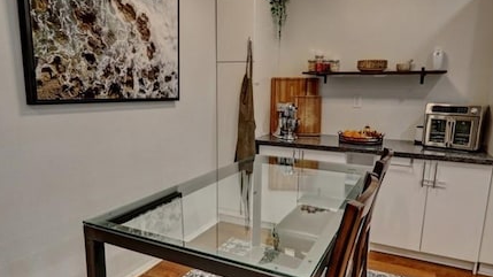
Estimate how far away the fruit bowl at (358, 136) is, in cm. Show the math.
Opposite edges: (337, 134), (383, 136)
Real size ~ 40.0 cm
Size in the image = sqrt((383 - 337)**2 + (136 - 134)**2) = 46 px
Focal length ~ 340 px
Distance from the camera = focal length * real size / size in the image = 340 * 40.0 / 46 = 295.7 cm
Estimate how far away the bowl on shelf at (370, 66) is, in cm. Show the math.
Opposite edges: (356, 66), (387, 65)
Real size ~ 27.2 cm
Size in the image = sqrt((387 - 356)**2 + (66 - 65)**2) = 31 px
Distance from the camera = focal length * real size / size in the image = 340 * 27.2 / 31 = 298.3 cm
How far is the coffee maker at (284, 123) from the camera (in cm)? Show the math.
Opposite edges: (288, 102), (284, 140)
Real size ~ 36.3 cm
Size in the image = sqrt((288 - 284)**2 + (140 - 102)**2) = 38 px
Distance from the camera = focal length * real size / size in the image = 340 * 36.3 / 38 = 324.8 cm
